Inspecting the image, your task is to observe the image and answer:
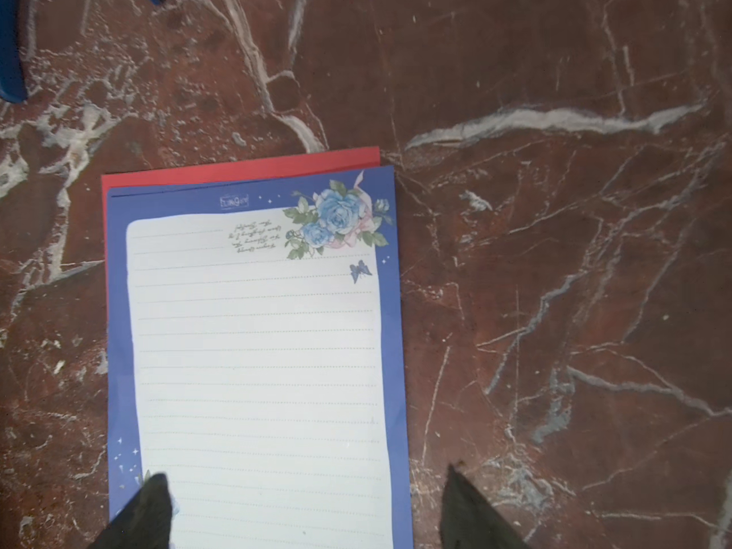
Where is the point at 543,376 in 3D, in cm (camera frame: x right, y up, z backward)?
(8.6, -4.7, -20.9)

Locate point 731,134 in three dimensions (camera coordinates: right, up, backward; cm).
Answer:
(16.2, 5.9, -20.4)

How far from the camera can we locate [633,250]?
207mm

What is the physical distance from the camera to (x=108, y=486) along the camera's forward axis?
21.7cm

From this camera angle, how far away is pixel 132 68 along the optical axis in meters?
0.216

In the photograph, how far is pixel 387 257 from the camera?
8.21 inches

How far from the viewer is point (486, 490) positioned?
0.691 feet

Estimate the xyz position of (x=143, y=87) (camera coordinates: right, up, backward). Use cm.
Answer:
(-13.6, 10.7, -21.6)

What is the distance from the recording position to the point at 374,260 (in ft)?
0.687

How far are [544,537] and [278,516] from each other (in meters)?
0.138

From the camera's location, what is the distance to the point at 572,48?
0.677 ft

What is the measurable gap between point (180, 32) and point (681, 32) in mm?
256

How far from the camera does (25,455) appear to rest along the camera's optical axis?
222 mm

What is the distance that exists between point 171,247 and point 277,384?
0.099 metres

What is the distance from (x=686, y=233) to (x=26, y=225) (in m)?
0.370

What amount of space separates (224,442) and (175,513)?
5.4 centimetres

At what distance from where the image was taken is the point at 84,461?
220 millimetres

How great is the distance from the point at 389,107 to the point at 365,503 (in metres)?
0.199
